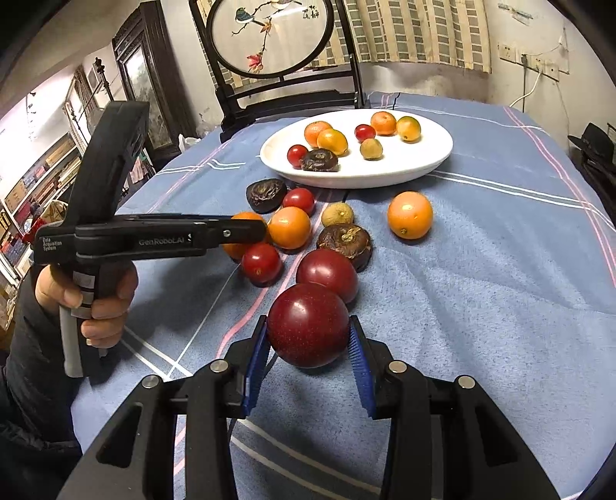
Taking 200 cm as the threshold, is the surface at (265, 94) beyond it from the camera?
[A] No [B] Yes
A
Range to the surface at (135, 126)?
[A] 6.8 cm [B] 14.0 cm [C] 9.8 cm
C
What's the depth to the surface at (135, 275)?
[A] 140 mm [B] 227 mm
A
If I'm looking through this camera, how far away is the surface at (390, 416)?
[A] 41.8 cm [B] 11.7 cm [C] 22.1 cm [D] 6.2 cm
D
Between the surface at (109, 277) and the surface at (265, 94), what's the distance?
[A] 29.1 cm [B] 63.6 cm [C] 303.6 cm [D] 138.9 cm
D
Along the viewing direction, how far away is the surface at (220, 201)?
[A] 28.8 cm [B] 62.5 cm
A
